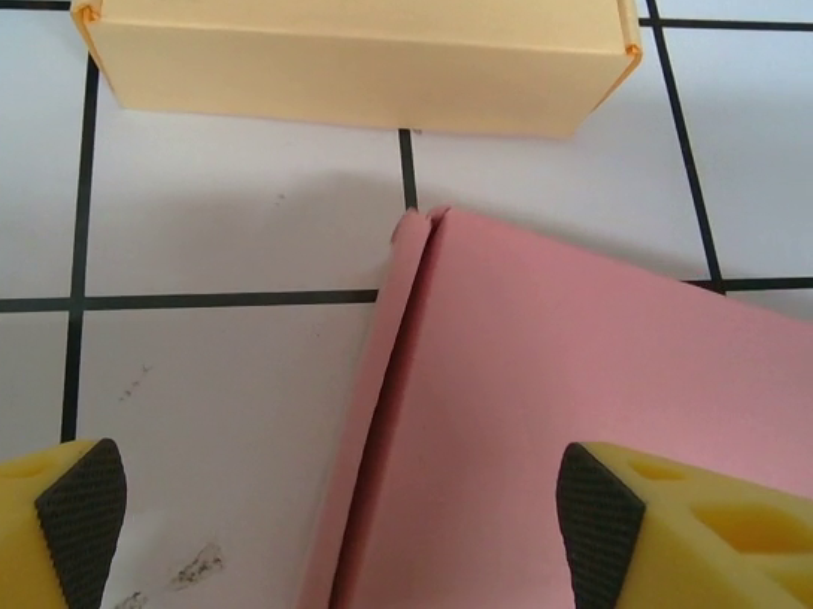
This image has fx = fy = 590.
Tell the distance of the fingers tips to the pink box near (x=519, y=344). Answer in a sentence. The separation between the fingertips and the pink box near (x=519, y=344) measures 7.1 cm.
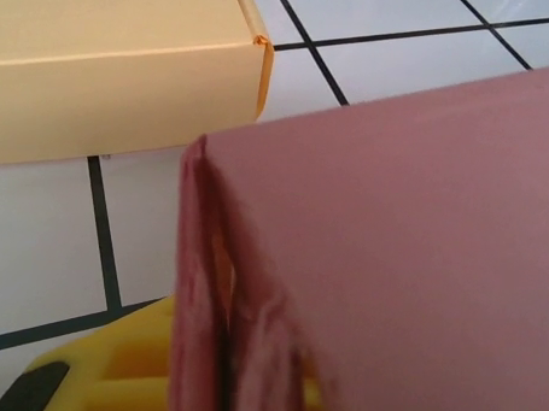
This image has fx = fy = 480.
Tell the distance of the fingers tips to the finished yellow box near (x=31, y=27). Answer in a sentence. The separation between the fingertips and the finished yellow box near (x=31, y=27) measures 10.0 cm.
